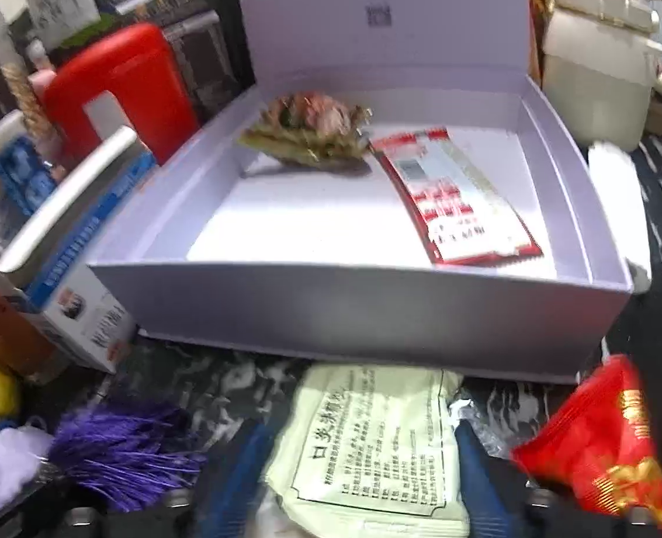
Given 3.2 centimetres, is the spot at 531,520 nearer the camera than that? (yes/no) No.
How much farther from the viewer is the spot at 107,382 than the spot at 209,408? 2.3 centimetres.
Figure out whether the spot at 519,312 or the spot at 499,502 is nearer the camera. The spot at 499,502.
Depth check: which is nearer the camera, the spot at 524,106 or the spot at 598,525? The spot at 598,525.
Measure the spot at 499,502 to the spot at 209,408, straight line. 12.5 centimetres.
